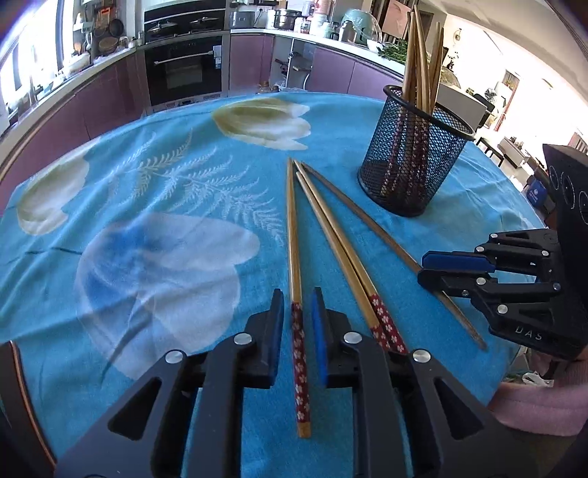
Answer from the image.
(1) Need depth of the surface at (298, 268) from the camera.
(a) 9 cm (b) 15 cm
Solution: b
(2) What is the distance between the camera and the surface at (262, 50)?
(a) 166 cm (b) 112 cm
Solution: a
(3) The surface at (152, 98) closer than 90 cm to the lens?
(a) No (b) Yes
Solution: a
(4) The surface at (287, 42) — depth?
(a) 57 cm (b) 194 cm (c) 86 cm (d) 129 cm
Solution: d
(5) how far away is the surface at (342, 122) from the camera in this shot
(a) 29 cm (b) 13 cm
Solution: a
